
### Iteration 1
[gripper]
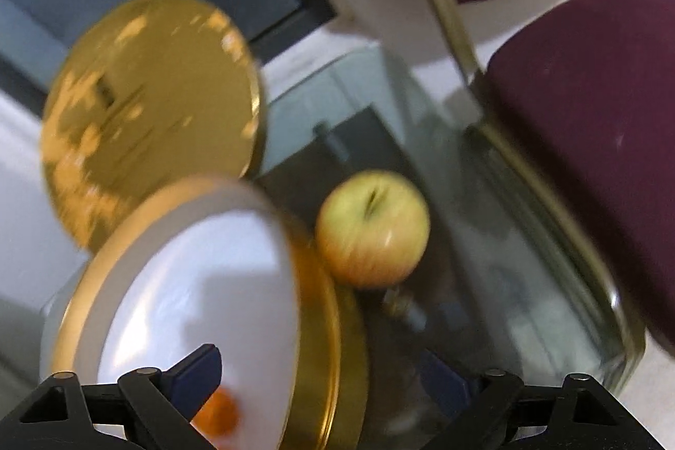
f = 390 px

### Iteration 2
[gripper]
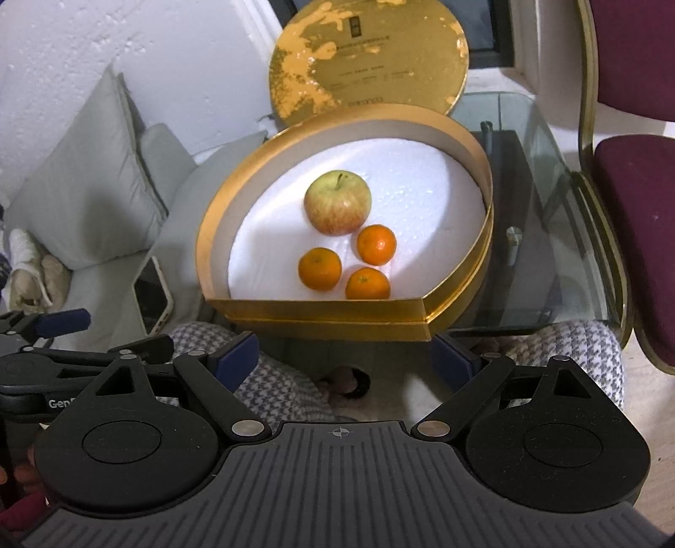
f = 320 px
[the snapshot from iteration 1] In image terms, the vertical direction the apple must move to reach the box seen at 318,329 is down.
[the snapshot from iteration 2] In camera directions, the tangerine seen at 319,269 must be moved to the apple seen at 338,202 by 0.8in right, 2.7in up and 0.1in back.
